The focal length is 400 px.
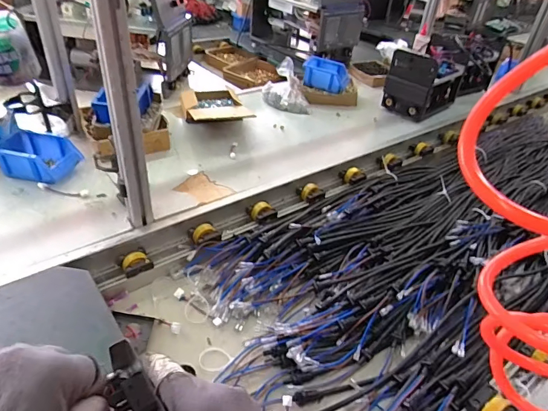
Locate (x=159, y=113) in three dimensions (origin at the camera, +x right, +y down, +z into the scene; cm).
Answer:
(-30.9, -24.8, 108.9)

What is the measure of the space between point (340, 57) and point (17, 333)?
1.540 meters

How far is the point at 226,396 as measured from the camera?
297mm

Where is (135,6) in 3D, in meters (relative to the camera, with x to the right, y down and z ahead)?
(-0.426, -0.609, 1.241)

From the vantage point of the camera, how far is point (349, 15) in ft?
5.301

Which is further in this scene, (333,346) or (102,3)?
(333,346)

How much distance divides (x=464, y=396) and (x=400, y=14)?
228.1 cm

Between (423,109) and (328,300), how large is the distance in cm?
80.0

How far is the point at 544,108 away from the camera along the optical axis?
1647mm

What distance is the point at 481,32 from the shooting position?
4.850 ft

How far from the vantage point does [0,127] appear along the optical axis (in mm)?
895

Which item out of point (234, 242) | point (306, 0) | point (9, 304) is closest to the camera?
point (9, 304)

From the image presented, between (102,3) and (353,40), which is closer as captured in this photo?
(102,3)

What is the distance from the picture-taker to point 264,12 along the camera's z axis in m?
1.860

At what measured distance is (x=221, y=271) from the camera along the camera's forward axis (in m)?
0.796

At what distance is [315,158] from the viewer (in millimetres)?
1056

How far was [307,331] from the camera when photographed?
692 mm

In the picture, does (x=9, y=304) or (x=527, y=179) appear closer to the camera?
(x=9, y=304)

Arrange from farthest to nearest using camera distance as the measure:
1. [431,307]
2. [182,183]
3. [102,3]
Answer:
[182,183] > [431,307] > [102,3]

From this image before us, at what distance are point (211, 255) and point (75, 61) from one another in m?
0.930

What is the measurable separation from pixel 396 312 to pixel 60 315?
1.841ft

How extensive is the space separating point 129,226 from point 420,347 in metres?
0.585

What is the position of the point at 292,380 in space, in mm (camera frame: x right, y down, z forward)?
(30, 279, 645)
